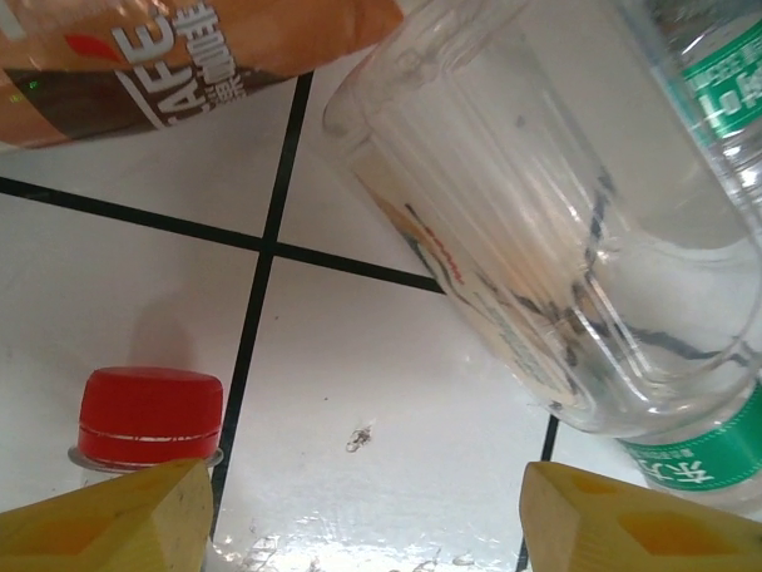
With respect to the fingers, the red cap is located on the left.
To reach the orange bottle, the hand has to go left.
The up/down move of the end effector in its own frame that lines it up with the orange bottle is 7.4 centimetres up.
